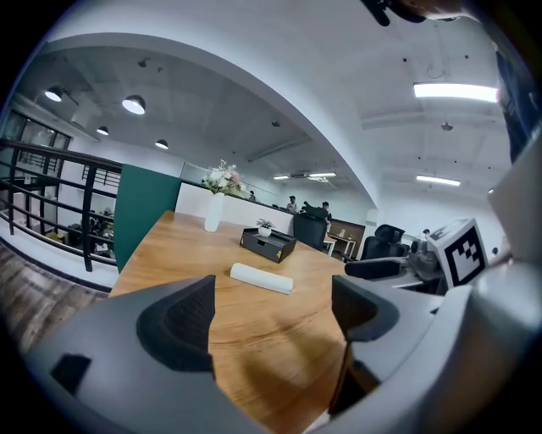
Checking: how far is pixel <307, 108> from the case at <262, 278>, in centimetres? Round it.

189

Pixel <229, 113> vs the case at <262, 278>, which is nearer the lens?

case at <262, 278>

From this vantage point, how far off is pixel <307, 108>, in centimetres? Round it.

131

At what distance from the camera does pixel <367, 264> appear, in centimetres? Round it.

19

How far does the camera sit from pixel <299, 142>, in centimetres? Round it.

358

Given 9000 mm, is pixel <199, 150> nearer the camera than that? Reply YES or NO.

YES

